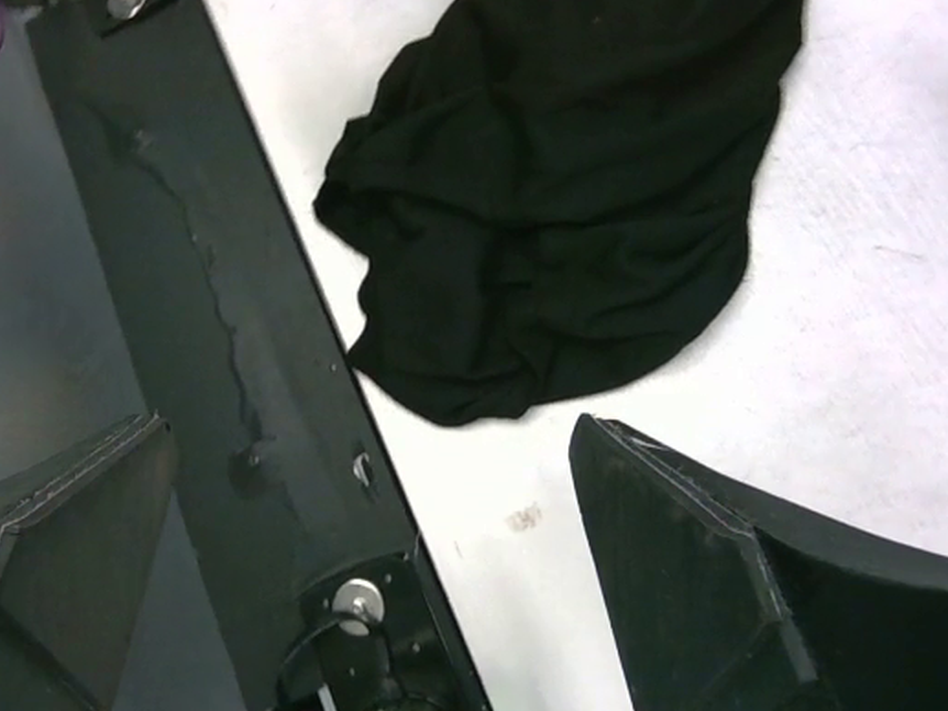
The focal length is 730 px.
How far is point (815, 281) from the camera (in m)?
0.39
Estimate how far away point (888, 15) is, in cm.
40.0
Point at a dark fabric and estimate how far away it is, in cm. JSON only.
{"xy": [541, 187], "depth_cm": 38.2}
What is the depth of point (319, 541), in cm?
42.7
